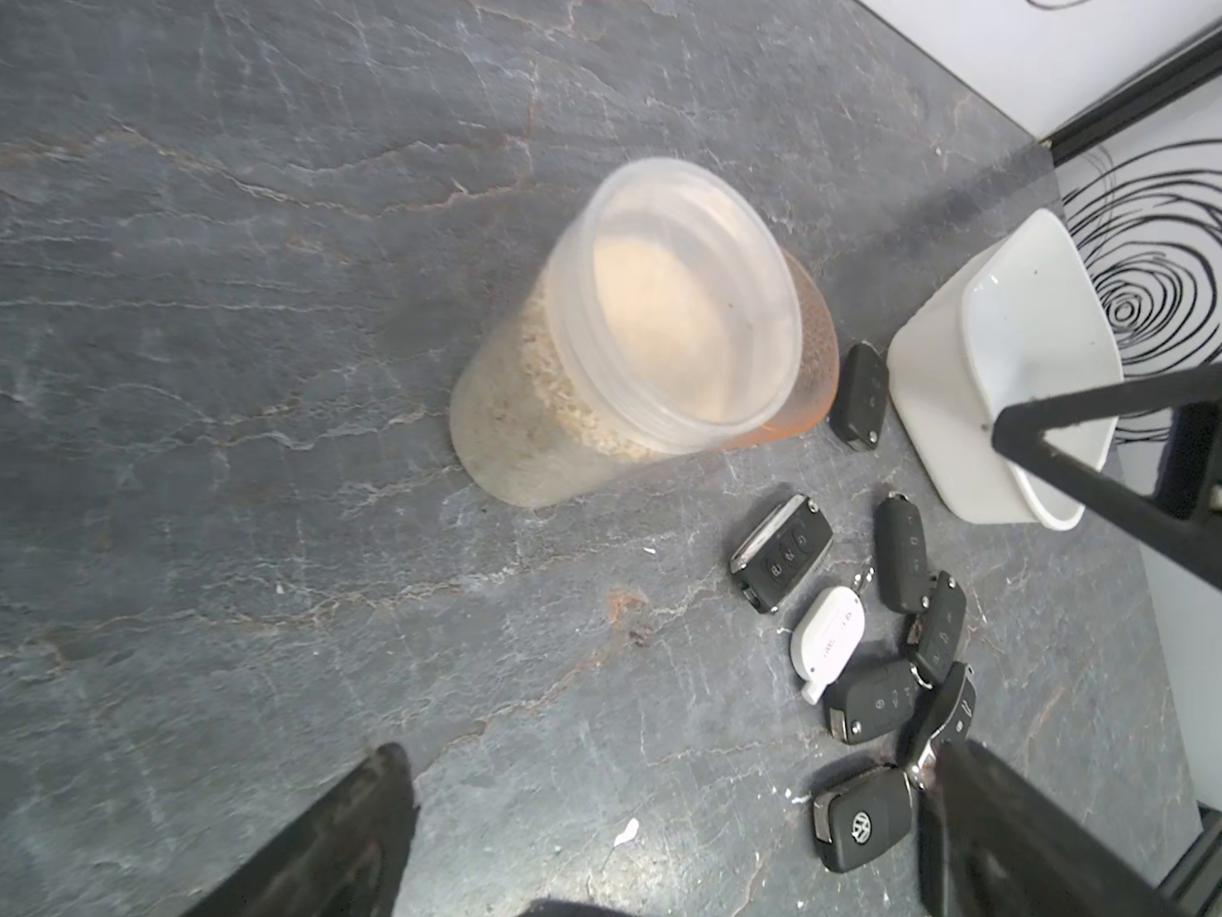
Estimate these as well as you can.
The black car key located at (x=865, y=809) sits 273 millimetres from the camera.
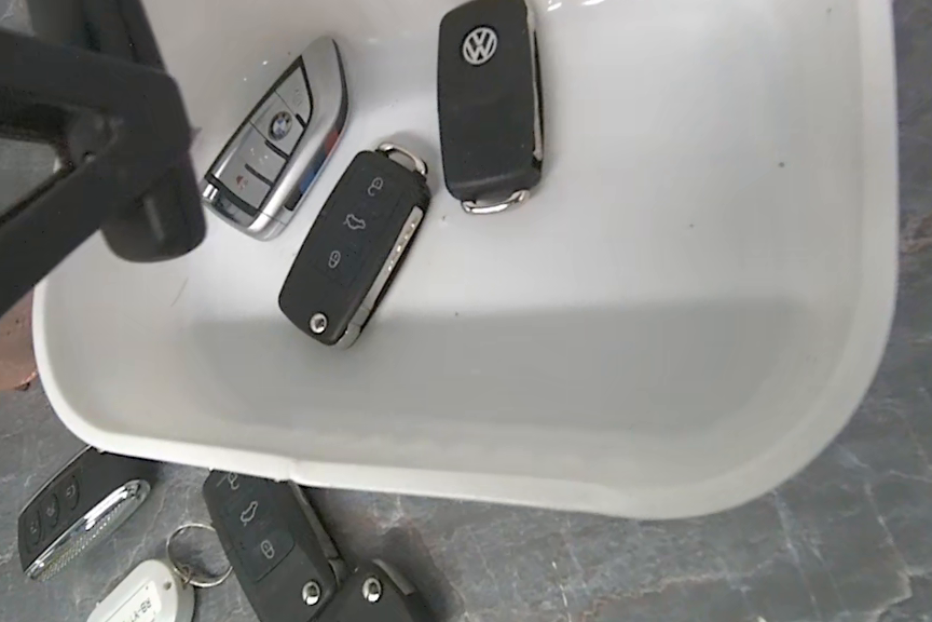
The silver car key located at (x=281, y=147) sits 276 millimetres from the camera.
